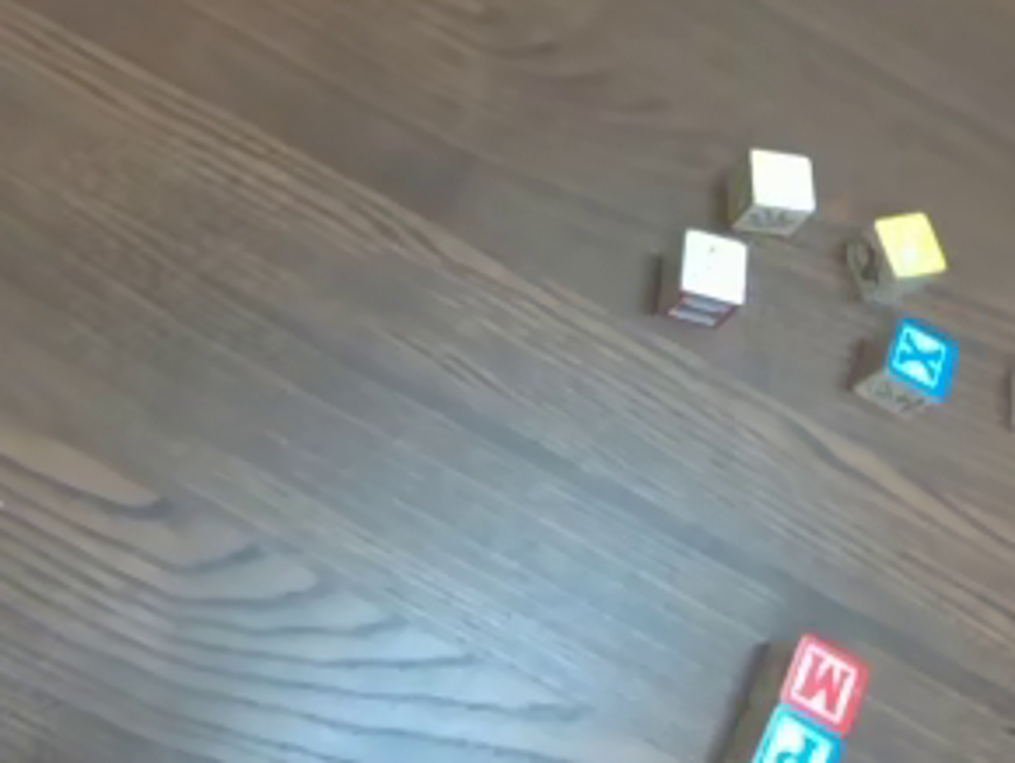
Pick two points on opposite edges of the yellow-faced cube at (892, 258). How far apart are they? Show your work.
Real span: about 4.1 cm
Edge pixels: (854, 278), (935, 237)
Apparent span = sqrt((935 - 854)^2 + (278 - 237)^2) = 91 px
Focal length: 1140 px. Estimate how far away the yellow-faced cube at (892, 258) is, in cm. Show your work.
Depth = focal length * real span / apparent span = 1140 * 4.1 / 91 = 51.4 cm
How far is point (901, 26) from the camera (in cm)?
62.2
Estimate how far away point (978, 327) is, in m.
0.562
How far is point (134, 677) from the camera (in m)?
0.412
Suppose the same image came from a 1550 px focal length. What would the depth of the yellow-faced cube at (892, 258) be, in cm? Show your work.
Depth = focal length * real span / apparent span = 1550 * 4.1 / 91 = 69.8 cm
